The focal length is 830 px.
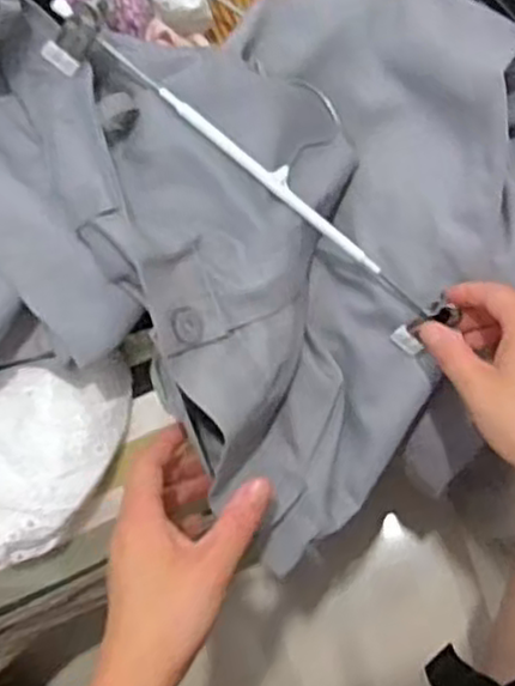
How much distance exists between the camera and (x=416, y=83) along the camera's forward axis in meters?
0.510

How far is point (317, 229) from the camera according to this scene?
0.498 metres

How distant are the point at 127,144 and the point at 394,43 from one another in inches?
7.22

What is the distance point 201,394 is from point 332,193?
0.509ft

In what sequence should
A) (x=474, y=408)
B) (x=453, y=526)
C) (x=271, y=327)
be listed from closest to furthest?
(x=474, y=408) < (x=271, y=327) < (x=453, y=526)

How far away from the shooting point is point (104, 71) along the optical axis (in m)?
0.477

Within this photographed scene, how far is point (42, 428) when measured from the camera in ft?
1.780

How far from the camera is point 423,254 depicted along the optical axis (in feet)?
1.685

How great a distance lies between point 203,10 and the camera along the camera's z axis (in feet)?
1.965

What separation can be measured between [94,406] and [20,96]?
0.195 m

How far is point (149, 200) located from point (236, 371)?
110 millimetres

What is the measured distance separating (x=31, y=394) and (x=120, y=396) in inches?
2.12

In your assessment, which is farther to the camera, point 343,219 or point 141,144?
point 343,219

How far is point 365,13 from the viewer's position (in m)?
0.524

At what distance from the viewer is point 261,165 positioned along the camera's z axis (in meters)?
0.490

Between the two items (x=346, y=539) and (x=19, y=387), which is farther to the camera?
(x=346, y=539)

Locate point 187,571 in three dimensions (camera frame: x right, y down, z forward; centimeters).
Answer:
(-3.5, 11.9, 44.9)

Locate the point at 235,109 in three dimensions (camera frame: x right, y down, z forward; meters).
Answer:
(-0.012, -0.139, 0.489)

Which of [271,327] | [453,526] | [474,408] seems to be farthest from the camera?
[453,526]

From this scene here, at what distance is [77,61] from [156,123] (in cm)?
5.4

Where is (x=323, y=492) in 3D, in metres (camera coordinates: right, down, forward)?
(0.044, 0.096, 0.539)

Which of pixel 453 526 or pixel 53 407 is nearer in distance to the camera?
pixel 53 407

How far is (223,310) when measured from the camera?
479 mm
